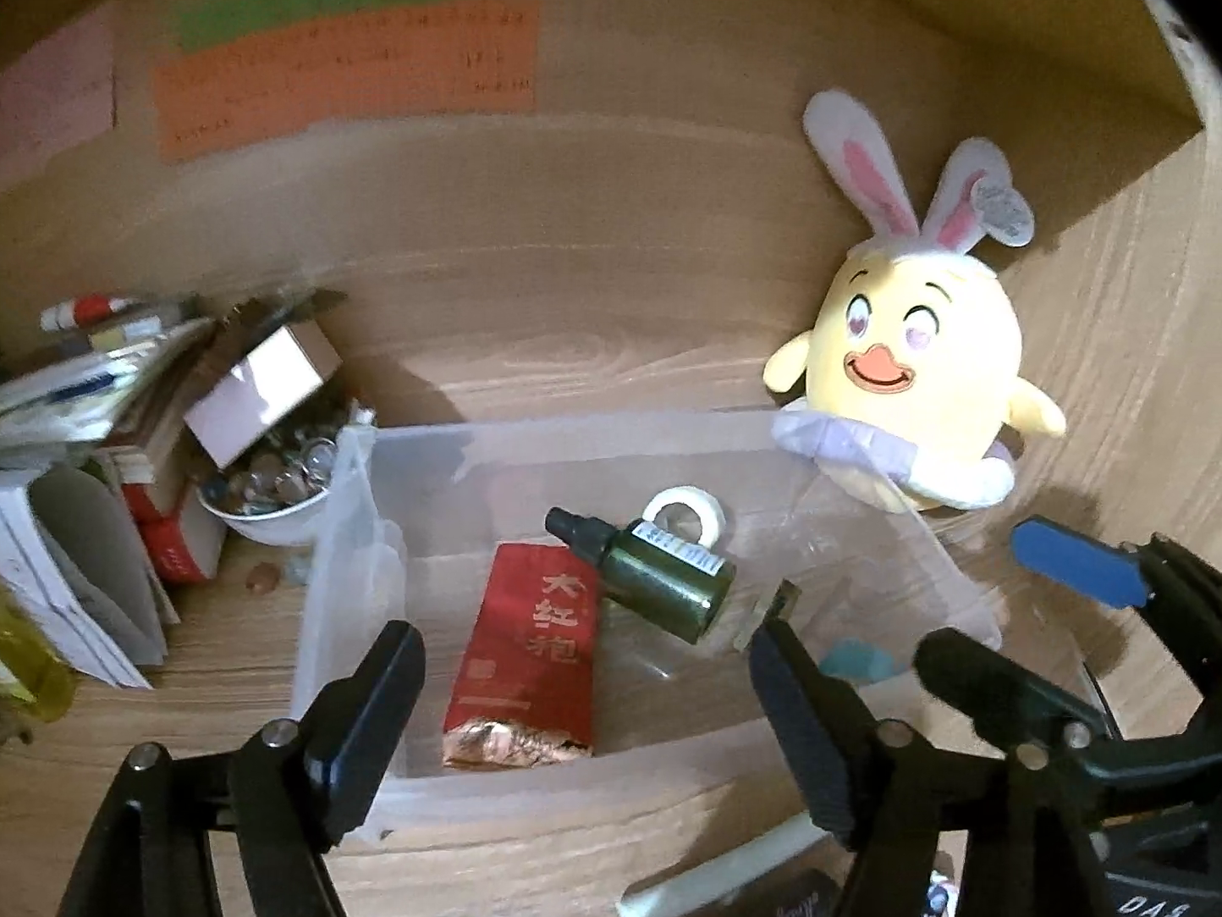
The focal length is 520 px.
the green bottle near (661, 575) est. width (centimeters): 4.0
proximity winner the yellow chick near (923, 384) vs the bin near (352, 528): bin
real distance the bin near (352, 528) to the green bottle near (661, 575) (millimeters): 133
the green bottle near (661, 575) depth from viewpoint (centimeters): 22.0
